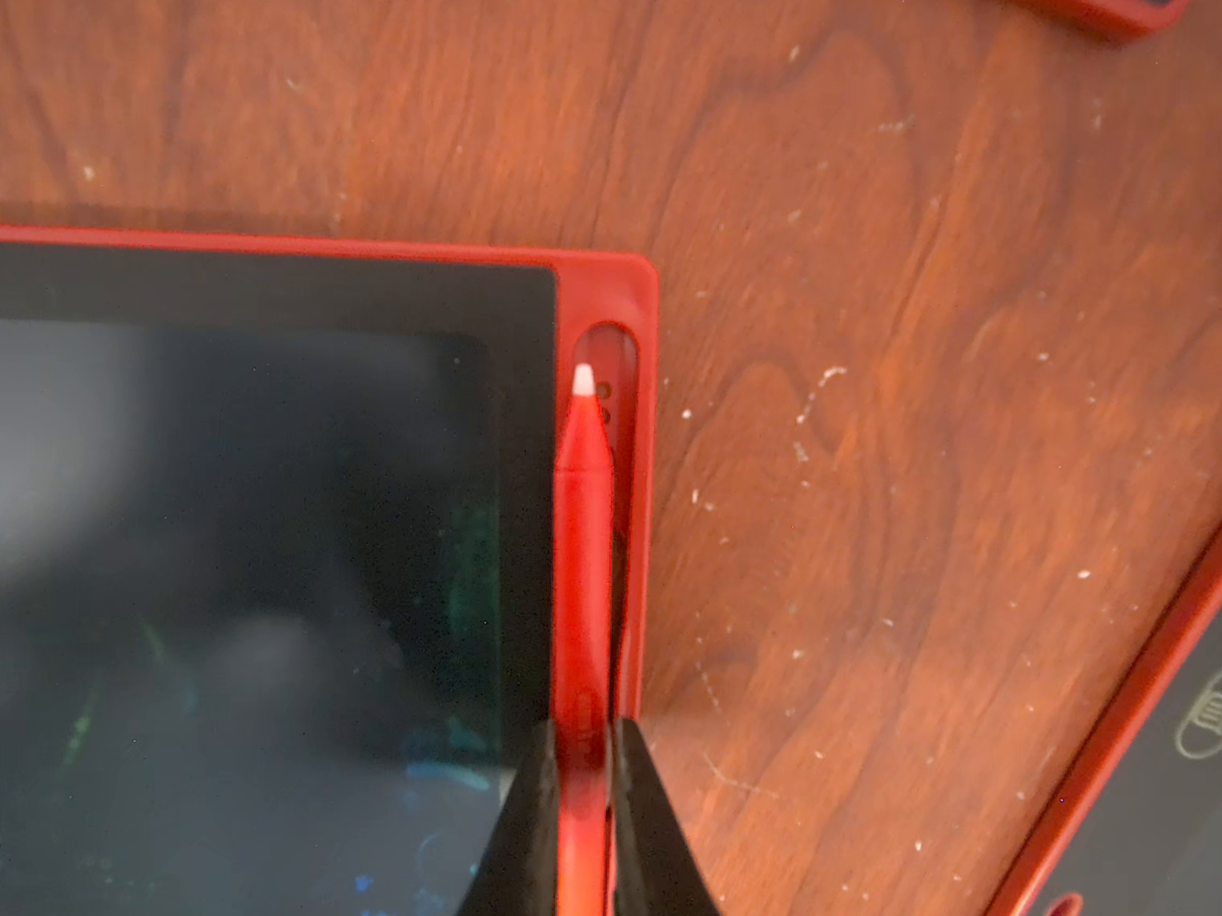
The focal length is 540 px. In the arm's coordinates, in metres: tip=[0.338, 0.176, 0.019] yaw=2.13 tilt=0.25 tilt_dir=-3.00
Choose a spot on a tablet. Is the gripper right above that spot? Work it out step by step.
Tablet: at (202, 462)
Going straight down, the gripper lands at: (597, 739)
Offset right in the picture ≈ -0.060 m
Offset up in the picture ≈ 0.051 m
Picture right, in the arm's axes = (cos(yaw), sin(yaw)) = (cos(2.13), sin(2.13)) = (-0.531, 0.848)
Picture up, in the arm's axes = (-sin(yaw), cos(yaw)) = (-0.848, -0.531)
Move = offset right × picture right + offset up × picture up = -0.060 × (-0.531, 0.848) + 0.051 × (-0.848, -0.531) = (-0.011, -0.078) m
Target = tip + move = (0.338, 0.176) + (-0.011, -0.078) = (0.327, 0.098) m
Length of the move = √((-0.011)² + (-0.078)²) = 0.079 m
Lined up (within 0.02 m)? 0.079 ≥ 0.02, so no
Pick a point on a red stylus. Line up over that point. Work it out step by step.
Red stylus: at (586, 475)
Going straight down, the gripper lands at: (597, 739)
Offset right in the picture ≈ -0.004 m
Offset up in the picture ≈ 0.051 m
Picture right, in the arm's axes = (cos(yaw), sin(yaw)) = (cos(2.13), sin(2.13)) = (-0.531, 0.848)
Picture up, in the arm's axes = (-sin(yaw), cos(yaw)) = (-0.848, -0.531)
Move = offset right × picture right + offset up × picture up = -0.004 × (-0.531, 0.848) + 0.051 × (-0.848, -0.531) = (-0.041, -0.030) m
Target = tip + move = (0.338, 0.176) + (-0.041, -0.030) = (0.297, 0.146) m
Length of the move = √((-0.041)² + (-0.030)²) = 0.051 m
Already lined up (within 0.02 m)? 0.051 ≥ 0.02, so no
